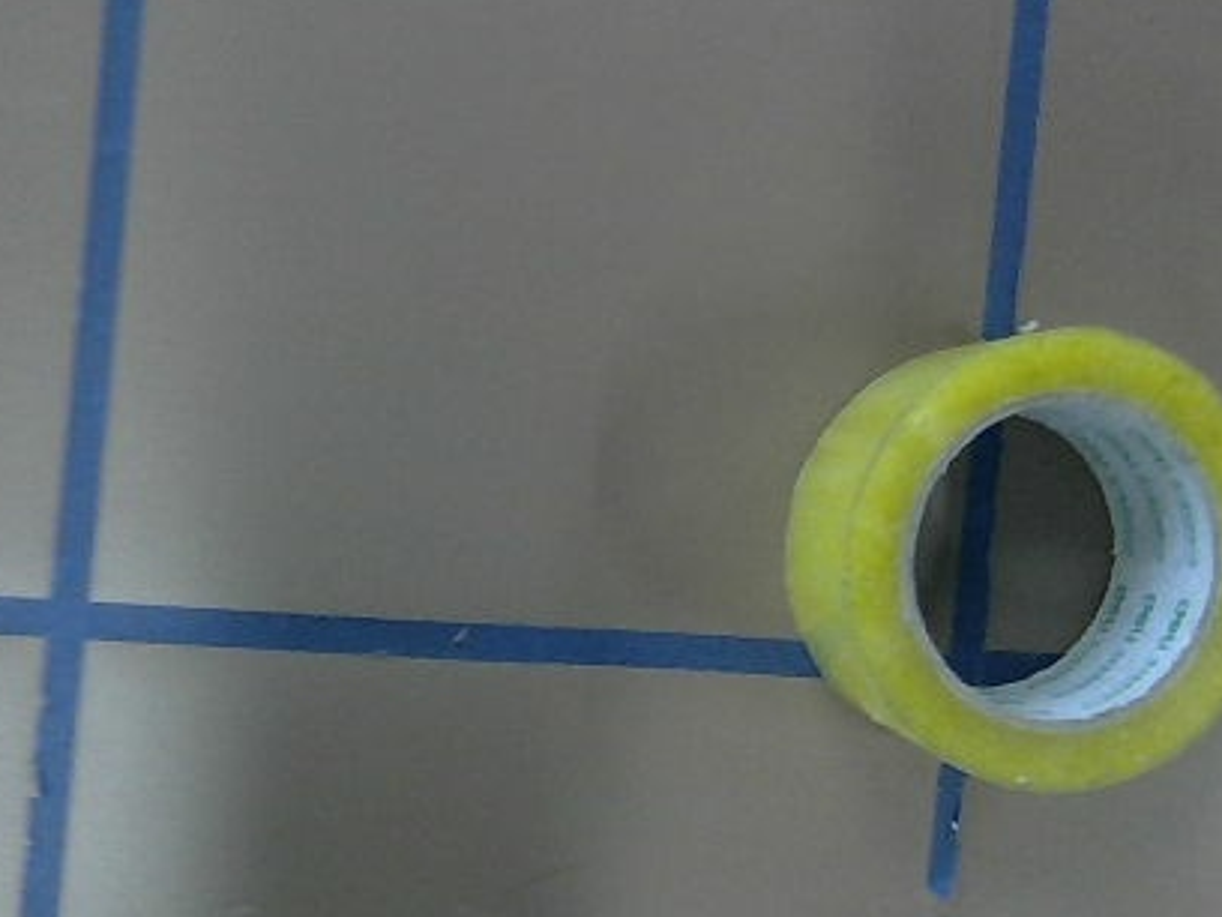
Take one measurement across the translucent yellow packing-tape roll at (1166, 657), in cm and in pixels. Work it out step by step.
True size ≈ 11.2 cm
Edge pixels: (934, 754), (1141, 341)
Size in pixels = √((1141 − 934)² + (754 − 341)²) = 462 px
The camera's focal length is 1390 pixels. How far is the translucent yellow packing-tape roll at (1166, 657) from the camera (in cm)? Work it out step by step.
Depth = focal length × true size ÷ size in pixels = 1390 × 11.2 ÷ 462 = 33.7 cm
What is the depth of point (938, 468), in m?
0.33
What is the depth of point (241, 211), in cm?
36.2
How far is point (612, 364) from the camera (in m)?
0.37
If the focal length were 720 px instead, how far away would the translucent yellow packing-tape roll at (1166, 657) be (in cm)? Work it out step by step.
Depth = focal length × true size ÷ size in pixels = 720 × 11.2 ÷ 462 = 17.5 cm
